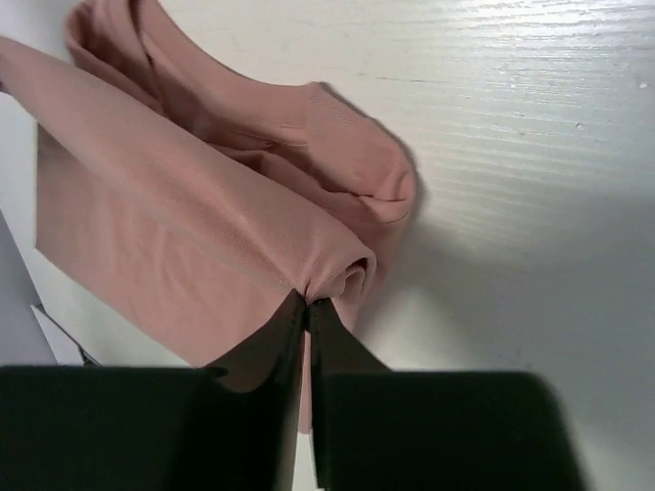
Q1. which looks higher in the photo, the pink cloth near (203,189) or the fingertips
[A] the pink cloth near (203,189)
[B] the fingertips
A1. [A]

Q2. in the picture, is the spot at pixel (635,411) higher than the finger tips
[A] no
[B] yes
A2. [A]

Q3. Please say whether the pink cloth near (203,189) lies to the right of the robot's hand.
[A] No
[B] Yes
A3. [A]

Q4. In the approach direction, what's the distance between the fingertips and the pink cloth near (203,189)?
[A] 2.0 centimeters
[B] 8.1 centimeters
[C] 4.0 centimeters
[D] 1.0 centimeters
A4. [C]

